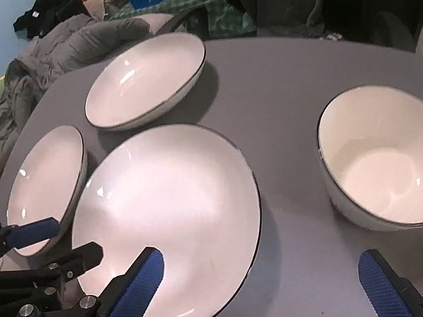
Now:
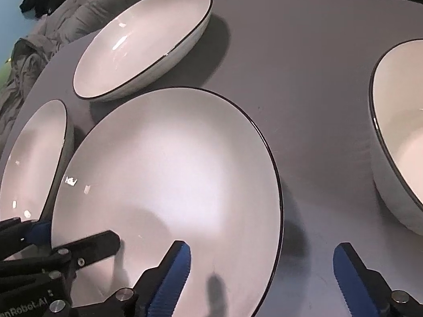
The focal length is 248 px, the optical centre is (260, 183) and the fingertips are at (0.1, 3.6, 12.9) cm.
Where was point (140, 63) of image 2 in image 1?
[145, 100]
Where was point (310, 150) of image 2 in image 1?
[282, 172]
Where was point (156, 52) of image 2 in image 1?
[158, 92]
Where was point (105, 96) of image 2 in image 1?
[119, 127]
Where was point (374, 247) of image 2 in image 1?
[331, 240]
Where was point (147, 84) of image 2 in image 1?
[153, 119]
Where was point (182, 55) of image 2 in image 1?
[182, 96]
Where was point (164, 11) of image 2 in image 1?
[163, 55]
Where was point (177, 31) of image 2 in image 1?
[177, 75]
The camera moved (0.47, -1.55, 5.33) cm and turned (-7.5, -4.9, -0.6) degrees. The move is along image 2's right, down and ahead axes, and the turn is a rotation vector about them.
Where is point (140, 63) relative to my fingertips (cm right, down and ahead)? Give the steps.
Same point in image 1: (145, 100)
Lens distortion: too large to triangulate
Depth ≈ 20.7 cm
Right of the camera ≈ -12.1 cm
Down from the camera ≈ -12.1 cm
Offset = (right, down, depth) − fingertips = (-12.1, -12.1, 20.7) − (0.1, 3.6, 12.9) = (-12.2, -15.7, 7.8) cm
Between the fingers? no
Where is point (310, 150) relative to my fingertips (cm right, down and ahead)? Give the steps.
Same point in image 1: (282, 172)
Lens distortion: too large to triangulate
Depth ≈ 15.2 cm
Right of the camera = (x − centre x) × depth / focal length = (310 − 260) × 15.2 / 248 = 3.1 cm
Down from the camera = (y − centre y) × depth / focal length = (150 − 183) × 15.2 / 248 = -2.0 cm
Offset = (right, down, depth) − fingertips = (3.1, -2.0, 15.2) − (0.1, 3.6, 12.9) = (3.0, -5.6, 2.3) cm
Between the fingers? no
